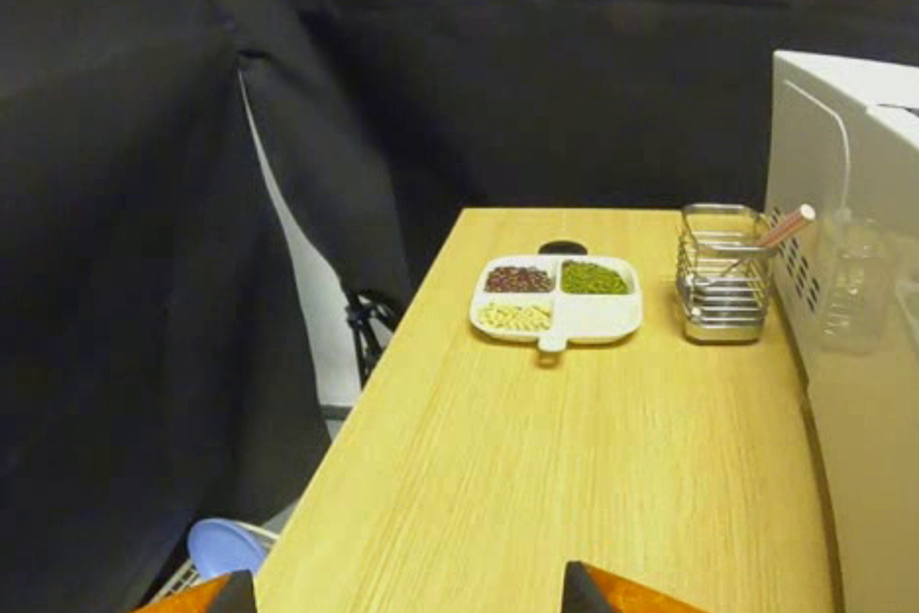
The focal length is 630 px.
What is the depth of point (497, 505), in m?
0.39
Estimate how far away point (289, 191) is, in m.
1.02
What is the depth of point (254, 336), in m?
1.01
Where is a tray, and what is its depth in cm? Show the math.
Location: (590, 317)
Endpoints: (472, 302), (643, 307)
Size in pixels = √((643 - 472)² + (307 - 302)²) = 171 px
True size ≈ 16.8 cm
Depth = focal length × true size / size in pixels = 630 × 16.8 / 171 = 61.9 cm
